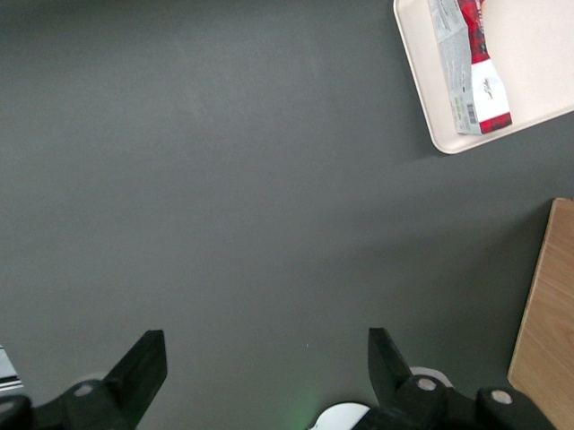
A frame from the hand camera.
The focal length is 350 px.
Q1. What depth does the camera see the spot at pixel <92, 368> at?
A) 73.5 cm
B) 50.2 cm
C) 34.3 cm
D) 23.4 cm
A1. A

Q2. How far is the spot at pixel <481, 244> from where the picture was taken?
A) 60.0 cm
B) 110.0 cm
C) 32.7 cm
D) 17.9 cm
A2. A

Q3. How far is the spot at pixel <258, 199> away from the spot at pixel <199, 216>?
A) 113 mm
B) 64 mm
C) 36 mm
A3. A

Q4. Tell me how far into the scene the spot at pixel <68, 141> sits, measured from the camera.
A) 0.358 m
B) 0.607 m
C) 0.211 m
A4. B

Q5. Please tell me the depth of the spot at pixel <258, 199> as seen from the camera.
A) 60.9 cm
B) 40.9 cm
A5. A

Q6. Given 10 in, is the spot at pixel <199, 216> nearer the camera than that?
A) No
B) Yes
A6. A

